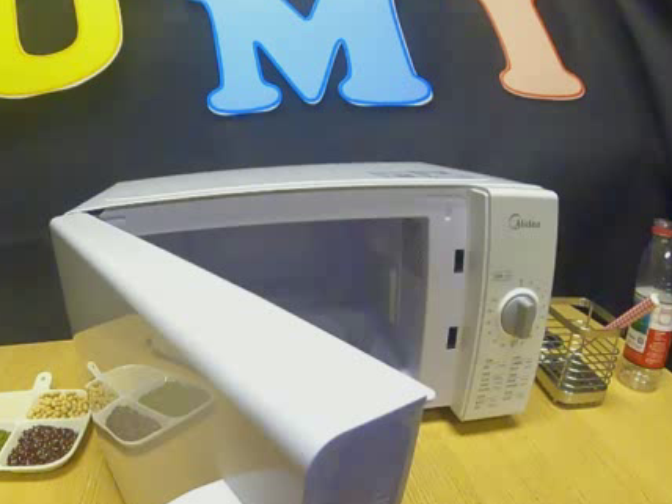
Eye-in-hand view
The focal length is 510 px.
As the crow flies, the surface at x=410, y=143 to the surface at x=459, y=80 is 157 millimeters.
The surface at x=459, y=80 is at a depth of 778 millimeters.
Seen from the camera, the surface at x=35, y=145 lies at a depth of 685 millimeters.
